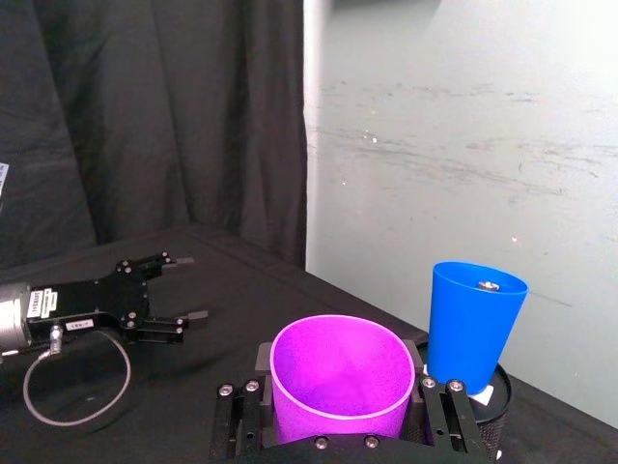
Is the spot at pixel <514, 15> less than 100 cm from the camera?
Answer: Yes.
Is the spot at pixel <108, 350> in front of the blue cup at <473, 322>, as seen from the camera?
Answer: No.
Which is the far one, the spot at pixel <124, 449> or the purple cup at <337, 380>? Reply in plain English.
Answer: Checking the spot at pixel <124, 449> against the purple cup at <337, 380>, the farther from the camera turns out to be the spot at pixel <124, 449>.
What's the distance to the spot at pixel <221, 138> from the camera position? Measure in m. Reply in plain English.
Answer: From the lens, the spot at pixel <221, 138> is about 0.854 m away.
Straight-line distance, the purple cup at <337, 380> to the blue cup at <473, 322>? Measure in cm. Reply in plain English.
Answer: Measured point to point, the purple cup at <337, 380> and the blue cup at <473, 322> are 12.3 cm apart.
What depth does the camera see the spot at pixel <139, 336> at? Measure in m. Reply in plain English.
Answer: The z-distance from the camera to the spot at pixel <139, 336> is 0.352 m.
